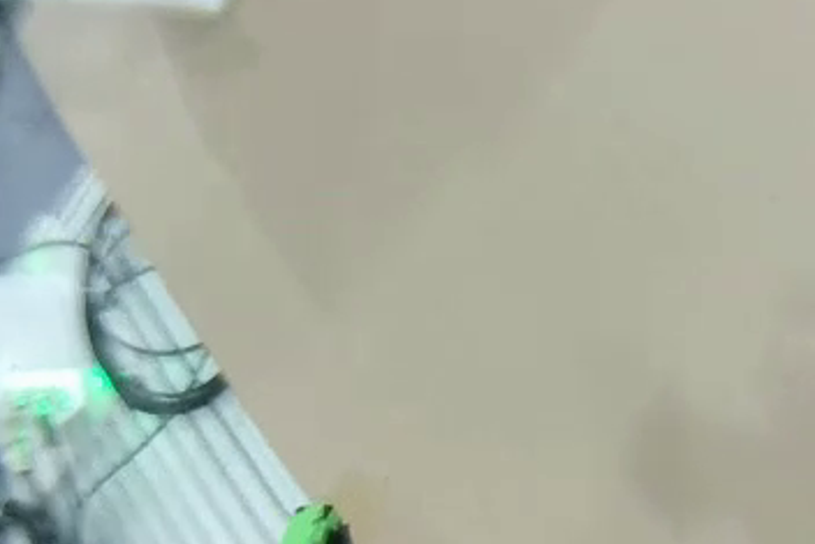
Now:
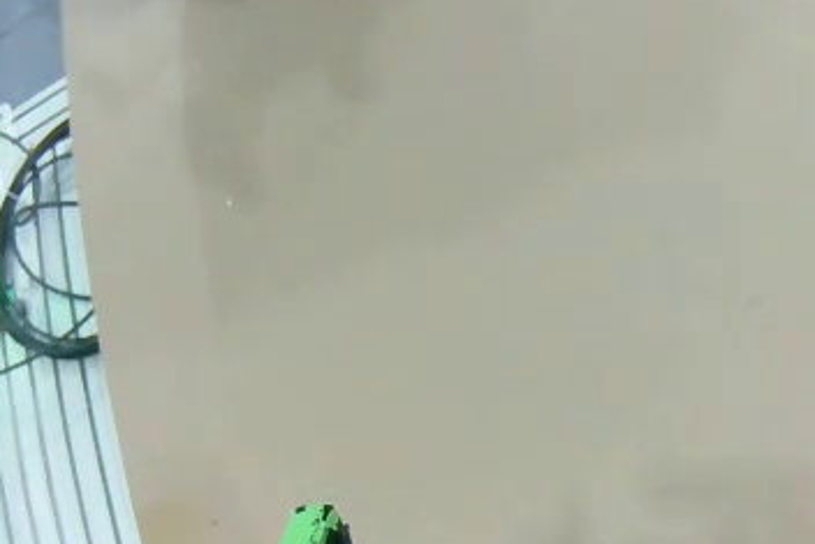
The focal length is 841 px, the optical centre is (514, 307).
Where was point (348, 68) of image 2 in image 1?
[335, 48]
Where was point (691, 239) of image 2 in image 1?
[696, 70]
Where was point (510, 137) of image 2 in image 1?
[502, 47]
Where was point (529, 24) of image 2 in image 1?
out of view
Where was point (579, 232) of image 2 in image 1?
[596, 104]
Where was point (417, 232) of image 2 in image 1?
[455, 163]
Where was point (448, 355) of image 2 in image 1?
[525, 257]
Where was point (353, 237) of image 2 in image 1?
[401, 190]
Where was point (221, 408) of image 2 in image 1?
[347, 386]
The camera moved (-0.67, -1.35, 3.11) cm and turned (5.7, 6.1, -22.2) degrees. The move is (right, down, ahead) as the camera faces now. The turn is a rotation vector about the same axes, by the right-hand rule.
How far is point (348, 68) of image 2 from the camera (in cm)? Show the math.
Same point in image 1: (335, 48)
Lens distortion: too large to triangulate
Estimated depth ≈ 54.7 cm
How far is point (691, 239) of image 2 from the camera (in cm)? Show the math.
Same point in image 1: (696, 70)
Lens distortion: too large to triangulate
Estimated depth ≈ 46.7 cm
